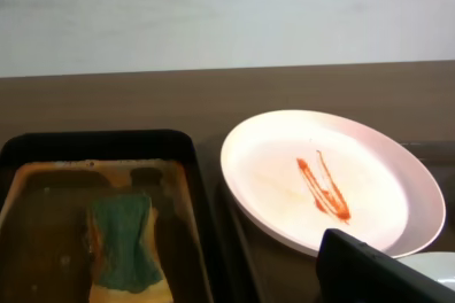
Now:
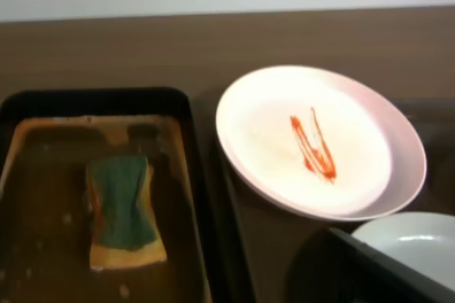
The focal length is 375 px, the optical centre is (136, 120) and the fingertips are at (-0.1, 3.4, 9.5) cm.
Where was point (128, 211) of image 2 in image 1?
[131, 250]
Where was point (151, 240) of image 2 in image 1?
[155, 280]
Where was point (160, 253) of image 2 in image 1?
[166, 296]
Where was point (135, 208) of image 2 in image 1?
[138, 247]
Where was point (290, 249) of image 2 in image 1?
[308, 297]
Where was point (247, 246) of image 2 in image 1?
[261, 289]
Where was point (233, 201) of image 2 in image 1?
[243, 243]
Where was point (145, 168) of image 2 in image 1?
[148, 208]
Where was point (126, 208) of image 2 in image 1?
[129, 247]
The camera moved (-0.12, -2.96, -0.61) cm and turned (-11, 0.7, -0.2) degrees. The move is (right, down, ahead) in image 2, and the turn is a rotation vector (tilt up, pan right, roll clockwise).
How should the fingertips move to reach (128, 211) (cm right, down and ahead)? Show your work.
Same point in image 1: (131, 250)
Lens distortion: small
With the camera's turn undone = (131, 250) rotated by (11, -0.7, 0.2) degrees = (126, 173)
Shift in y = 173 - 211 = -38 px
Pixels from centre = 173 - 120 = 53 px
Depth = (focal length * move down - pixels from centre * move ahead) / shift = (375 * (-2.96) - 53 * (-0.61)) / (-38) = (-1110 - (-32.33)) / (-38) = -1077.67 / (-38) = 28.4 cm
Right of the camera = (x - centre x) * depth / focal length = (128 - 136) * 28.4 / 375 = -0.6 cm
Down from the camera = (y - centre y) * depth / focal length = (211 - 120) * 28.4 / 375 = 6.9 cm
Offset = (right, down, depth) - fingertips = (-0.6, 6.9, 28.4) - (-0.1, 3.4, 9.5) = (-0.5, 3.5, 18.9) cm
Would the fingertips close on that exact spot? no
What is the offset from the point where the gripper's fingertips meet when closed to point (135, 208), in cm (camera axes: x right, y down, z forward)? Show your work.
Same point in image 1: (138, 247)
Lens distortion: small
With the camera's turn undone = (138, 247) rotated by (11, -0.7, 0.2) degrees = (133, 171)
Shift in y = 171 - 208 = -37 px
Pixels from centre = 171 - 120 = 51 px
Depth = (focal length * move down - pixels from centre * move ahead) / shift = (375 * (-2.96) - 51 * (-0.61)) / (-37) = (-1110 - (-31.11)) / (-37) = -1078.89 / (-37) = 29.2 cm
Right of the camera = (x - centre x) * depth / focal length = (135 - 136) * 29.2 / 375 = -0.1 cm
Down from the camera = (y - centre y) * depth / focal length = (208 - 120) * 29.2 / 375 = 6.9 cm
Offset = (right, down, depth) - fingertips = (-0.1, 6.9, 29.2) - (-0.1, 3.4, 9.5) = (0.0, 3.5, 19.7) cm
Would the fingertips close on that exact spot? no
